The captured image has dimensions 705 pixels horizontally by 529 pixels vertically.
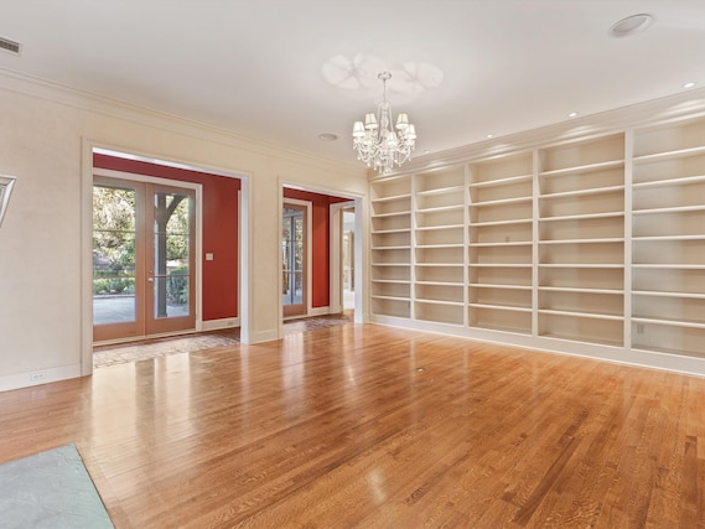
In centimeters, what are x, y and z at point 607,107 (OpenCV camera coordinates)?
(286, -176, 407)

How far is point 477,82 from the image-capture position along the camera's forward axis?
3492 mm

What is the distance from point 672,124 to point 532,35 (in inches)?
96.9

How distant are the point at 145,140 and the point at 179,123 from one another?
1.48 ft

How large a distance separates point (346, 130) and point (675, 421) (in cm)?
432

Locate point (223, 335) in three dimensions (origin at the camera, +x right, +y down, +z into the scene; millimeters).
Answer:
(-2037, 1119, 5949)

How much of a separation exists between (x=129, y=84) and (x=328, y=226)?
5.06 metres

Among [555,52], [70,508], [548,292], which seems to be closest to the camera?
[70,508]

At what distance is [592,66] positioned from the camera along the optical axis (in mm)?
3191

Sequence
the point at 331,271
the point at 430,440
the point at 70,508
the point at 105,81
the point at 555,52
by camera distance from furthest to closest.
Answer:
the point at 331,271 → the point at 105,81 → the point at 555,52 → the point at 430,440 → the point at 70,508

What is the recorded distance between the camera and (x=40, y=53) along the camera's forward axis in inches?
122

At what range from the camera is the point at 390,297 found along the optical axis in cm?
671

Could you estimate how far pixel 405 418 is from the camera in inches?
109

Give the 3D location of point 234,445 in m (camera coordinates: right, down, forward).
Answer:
(-0.75, 1.16, 2.40)

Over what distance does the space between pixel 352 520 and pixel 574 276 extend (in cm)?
445

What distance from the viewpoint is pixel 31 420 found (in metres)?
2.81

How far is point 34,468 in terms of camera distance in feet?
7.05

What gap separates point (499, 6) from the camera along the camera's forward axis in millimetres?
2450

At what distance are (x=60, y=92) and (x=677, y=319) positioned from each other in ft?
22.5

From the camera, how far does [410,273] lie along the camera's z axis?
21.3 feet

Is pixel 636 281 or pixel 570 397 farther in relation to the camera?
pixel 636 281

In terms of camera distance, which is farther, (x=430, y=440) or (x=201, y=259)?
(x=201, y=259)

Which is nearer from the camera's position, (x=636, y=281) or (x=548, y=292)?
(x=636, y=281)
